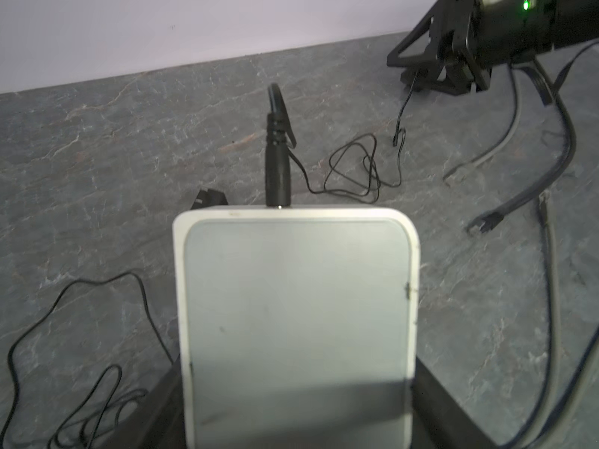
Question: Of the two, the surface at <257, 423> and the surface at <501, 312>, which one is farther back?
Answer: The surface at <501, 312>

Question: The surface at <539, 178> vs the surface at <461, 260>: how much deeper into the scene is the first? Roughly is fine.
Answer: 6 cm

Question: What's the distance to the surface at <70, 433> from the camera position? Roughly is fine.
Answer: 20 cm

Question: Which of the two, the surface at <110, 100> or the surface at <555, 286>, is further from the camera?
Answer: The surface at <110, 100>

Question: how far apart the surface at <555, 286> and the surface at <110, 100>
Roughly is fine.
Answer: 61 cm

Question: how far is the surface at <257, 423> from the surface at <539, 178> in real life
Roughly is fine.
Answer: 43 cm

